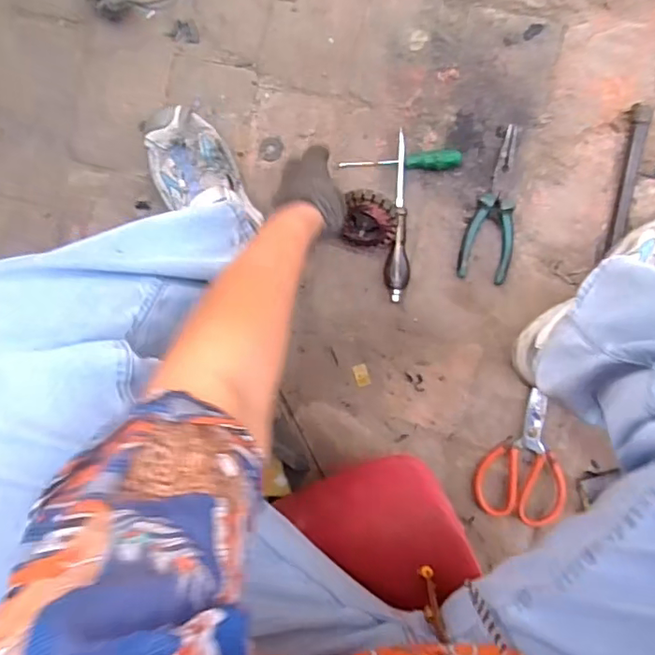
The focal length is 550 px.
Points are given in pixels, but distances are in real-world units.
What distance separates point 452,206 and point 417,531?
39.2 centimetres

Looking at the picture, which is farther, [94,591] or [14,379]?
[14,379]

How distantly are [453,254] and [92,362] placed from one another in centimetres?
49.1

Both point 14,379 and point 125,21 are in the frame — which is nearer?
point 14,379

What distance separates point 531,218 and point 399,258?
0.173m

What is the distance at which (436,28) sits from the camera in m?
0.666

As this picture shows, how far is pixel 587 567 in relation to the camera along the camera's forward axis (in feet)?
1.054

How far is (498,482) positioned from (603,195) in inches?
15.24

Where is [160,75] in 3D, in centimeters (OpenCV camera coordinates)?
(-21.9, -33.1, 71.7)

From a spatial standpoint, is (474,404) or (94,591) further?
(474,404)

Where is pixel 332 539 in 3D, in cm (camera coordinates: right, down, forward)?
(0.5, 20.8, 53.6)

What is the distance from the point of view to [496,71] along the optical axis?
670 mm

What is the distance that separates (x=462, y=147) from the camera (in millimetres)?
684

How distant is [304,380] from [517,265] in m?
0.313

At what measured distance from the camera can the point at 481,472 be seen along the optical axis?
72.2 cm

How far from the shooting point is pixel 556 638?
33.8 centimetres

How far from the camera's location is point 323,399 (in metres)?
0.739

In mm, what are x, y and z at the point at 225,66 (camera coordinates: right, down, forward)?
(-132, -337, 707)

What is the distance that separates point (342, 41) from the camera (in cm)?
67.5

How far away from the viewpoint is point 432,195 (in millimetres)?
691

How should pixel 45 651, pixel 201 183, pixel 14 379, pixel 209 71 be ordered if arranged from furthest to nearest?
pixel 209 71
pixel 201 183
pixel 14 379
pixel 45 651

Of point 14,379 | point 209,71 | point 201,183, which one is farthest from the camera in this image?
point 209,71

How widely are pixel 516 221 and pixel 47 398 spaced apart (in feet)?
1.875
